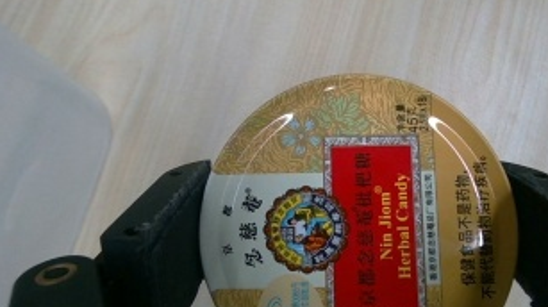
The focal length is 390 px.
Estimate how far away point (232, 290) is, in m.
0.08
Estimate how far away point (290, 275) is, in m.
0.08
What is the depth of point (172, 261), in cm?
7.3
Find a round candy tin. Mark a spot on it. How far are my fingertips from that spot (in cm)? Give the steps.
Where the fingertips would meet: pixel (350, 186), depth ≈ 11.4 cm
Round candy tin: pixel (357, 227), depth ≈ 8.0 cm
Forward = object depth − fingertip depth = 8.0 − 11.4 = -3.4 cm
Right of the fingertips ≈ -0.1 cm
Down from the fingertips ≈ 0.6 cm
Total distance = √(forward² + right² + down²) = √((-3.4)² + (-0.1)² + 0.6²) = 3.5 cm
